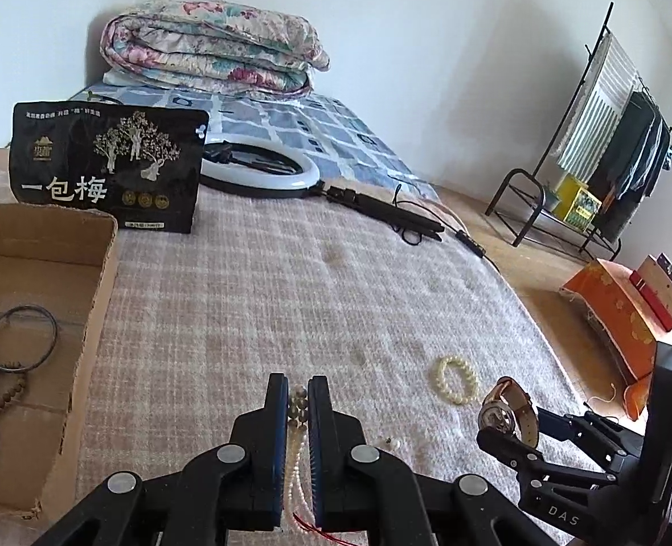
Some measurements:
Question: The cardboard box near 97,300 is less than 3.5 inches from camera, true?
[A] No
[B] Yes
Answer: A

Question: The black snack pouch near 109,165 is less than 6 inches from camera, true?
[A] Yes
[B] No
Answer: B

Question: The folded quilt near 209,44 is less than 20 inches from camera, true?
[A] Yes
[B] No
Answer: B

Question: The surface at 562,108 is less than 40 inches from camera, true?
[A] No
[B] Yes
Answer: A

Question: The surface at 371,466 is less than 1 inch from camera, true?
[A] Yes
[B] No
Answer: B

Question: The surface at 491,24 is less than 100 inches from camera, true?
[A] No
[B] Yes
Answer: B

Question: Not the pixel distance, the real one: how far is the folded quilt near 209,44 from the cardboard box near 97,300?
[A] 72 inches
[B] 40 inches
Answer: B

